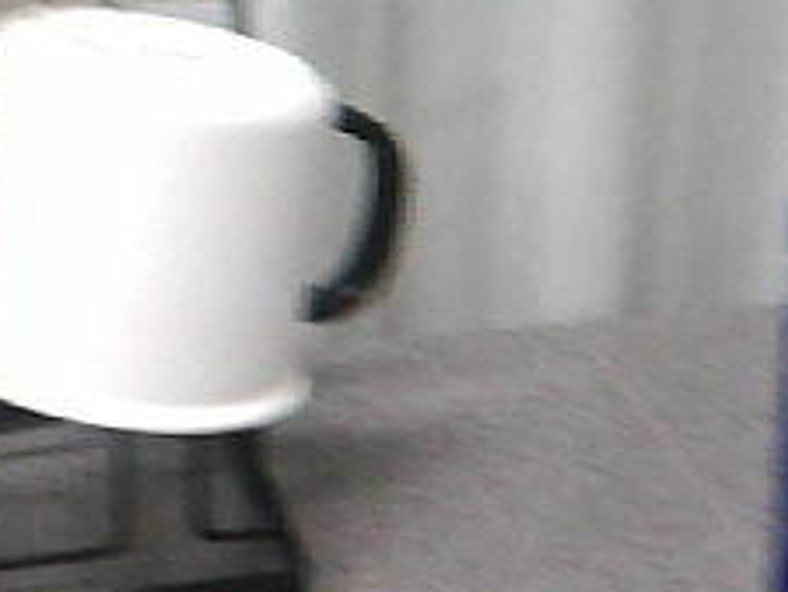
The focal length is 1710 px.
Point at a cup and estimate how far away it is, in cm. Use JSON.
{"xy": [152, 152], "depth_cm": 40.8}
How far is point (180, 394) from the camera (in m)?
0.43
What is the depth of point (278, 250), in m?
0.44
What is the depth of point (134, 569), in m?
0.51
